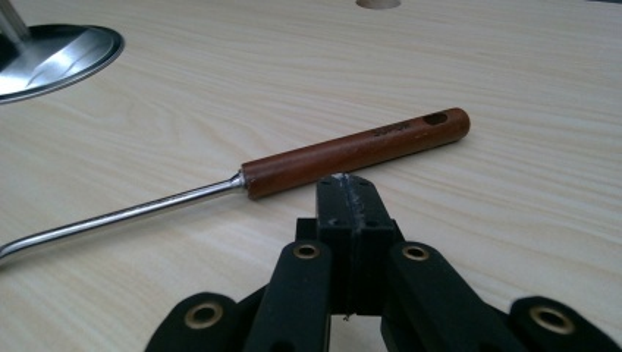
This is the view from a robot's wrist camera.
Question: Compare the surface at (310, 238) with the surface at (167, 132): which one is closer to the camera? Reply in plain English.
Answer: The surface at (310, 238).

Question: Compare the surface at (283, 217) with the surface at (336, 115): which one is closer to the camera? Reply in plain English.
Answer: The surface at (283, 217).

Question: Compare the surface at (509, 175) with the surface at (79, 24): which one is closer to the camera? Reply in plain English.
Answer: The surface at (509, 175).

Question: What distance separates the surface at (506, 66) from the camera? (Unit: centimeters) Reply in plain English.
Answer: About 22.7 centimetres from the camera.

Question: dist the surface at (167, 132) to the surface at (79, 24)? (Unit: centimeters) Reply in plain English.
Answer: Around 24.9 centimetres, point to point.

